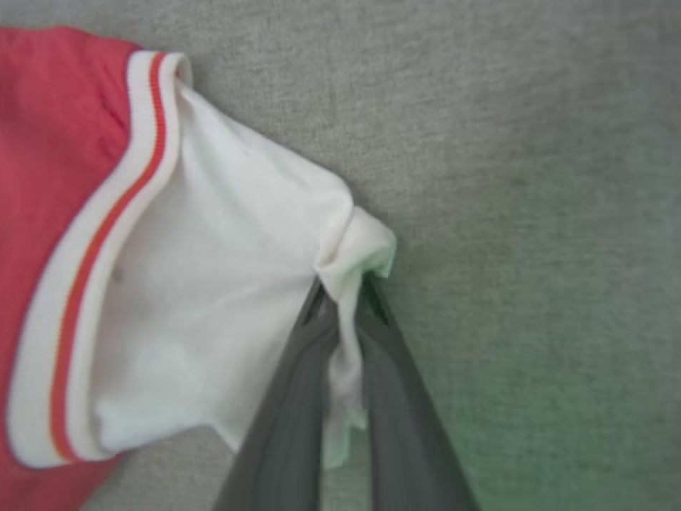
the spot at column 403, row 304 depth value (meters): 0.092
the spot at column 376, row 133 depth (from camera) (meters): 0.087
the spot at column 313, row 47 depth (from camera) (meters): 0.088
the spot at column 578, row 178 ↔ the spot at column 299, row 233 distance (meters): 0.068
the spot at column 578, row 178 distance from lens (meters): 0.078
Distance (the spot at column 313, row 47, the spot at column 403, row 304) (meters): 0.070
Euclidean distance the spot at column 588, row 270 to the spot at column 280, row 62 (meters): 0.093
